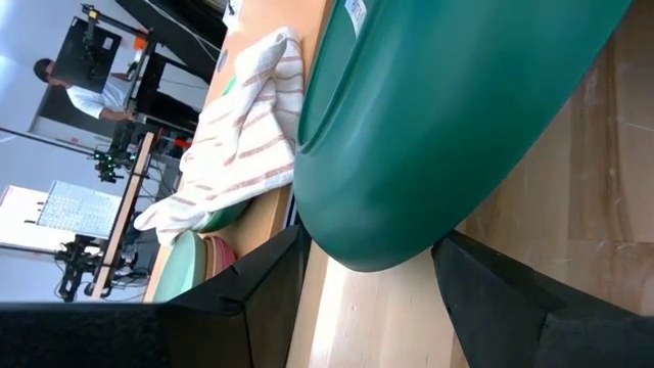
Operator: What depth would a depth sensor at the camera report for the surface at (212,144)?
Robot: 55 cm
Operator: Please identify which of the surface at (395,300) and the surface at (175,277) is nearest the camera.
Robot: the surface at (395,300)
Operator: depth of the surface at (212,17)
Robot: 354 cm
